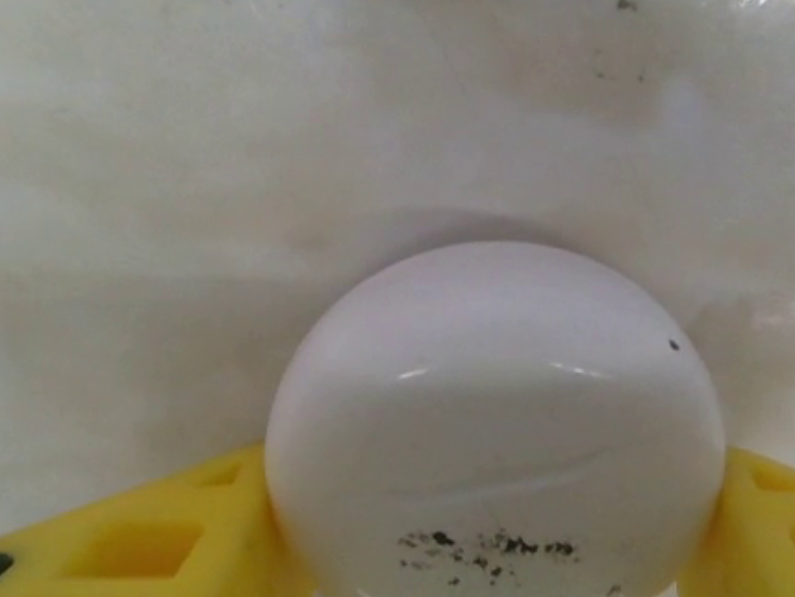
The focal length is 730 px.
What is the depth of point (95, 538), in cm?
6.5
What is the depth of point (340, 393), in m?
0.068
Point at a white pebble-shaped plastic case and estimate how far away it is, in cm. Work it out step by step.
Position in the image: (495, 438)
Edge pixels: (267, 447), (723, 447)
Apparent span = 723 - 267 = 456 px
Physical span: about 4.6 cm
Distance = focal length * physical span / apparent span = 730 * 4.6 / 456 = 7.4 cm
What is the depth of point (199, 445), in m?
0.092
